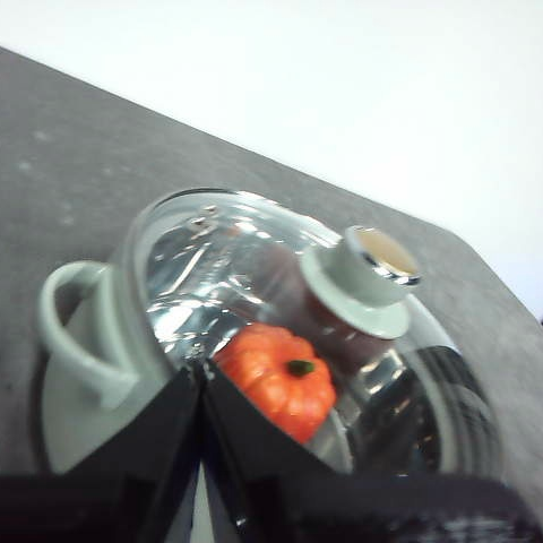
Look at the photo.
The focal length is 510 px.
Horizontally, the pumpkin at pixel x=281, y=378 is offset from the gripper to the right.
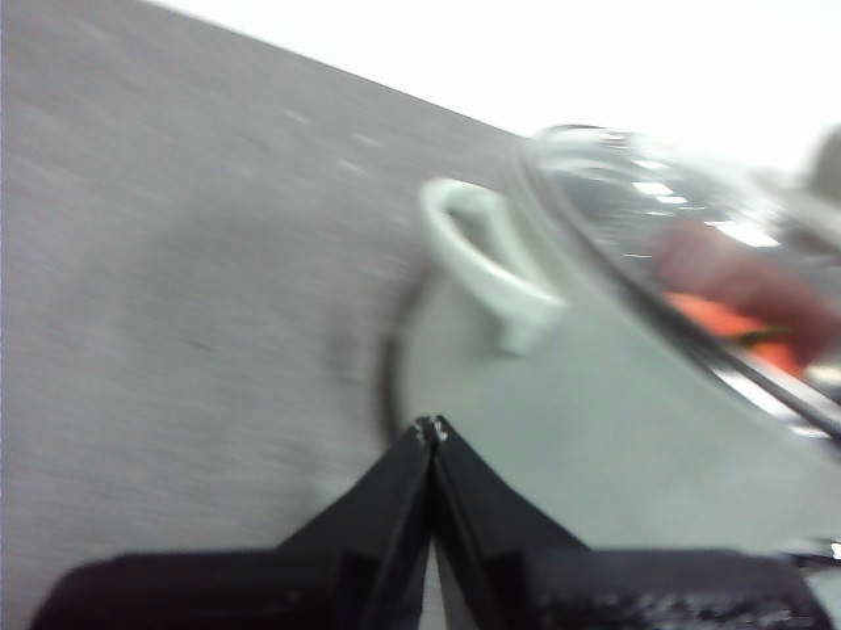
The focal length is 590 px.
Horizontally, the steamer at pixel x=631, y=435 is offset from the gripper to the right.
